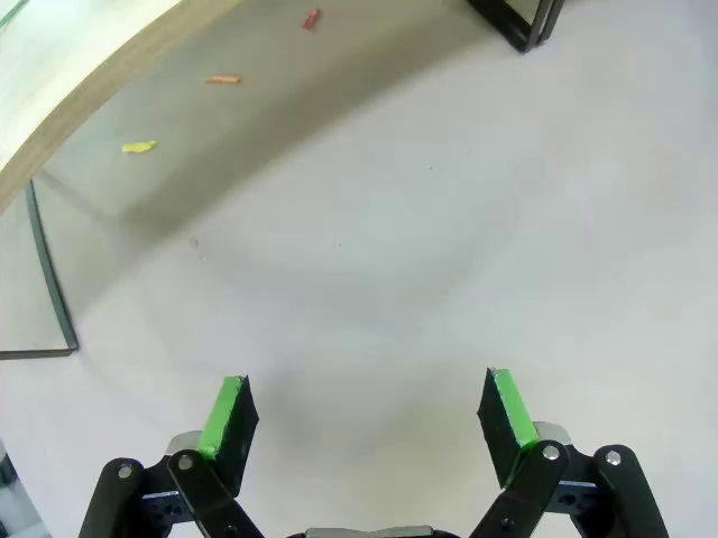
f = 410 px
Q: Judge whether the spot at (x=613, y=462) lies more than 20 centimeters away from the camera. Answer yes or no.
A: No
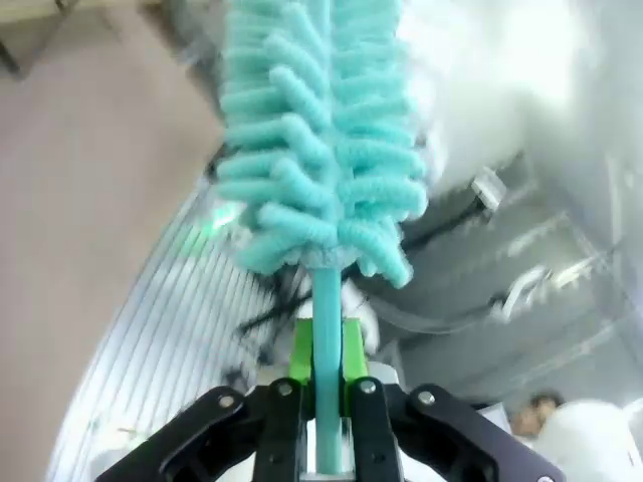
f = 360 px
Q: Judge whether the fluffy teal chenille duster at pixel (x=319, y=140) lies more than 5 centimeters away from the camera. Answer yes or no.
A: Yes
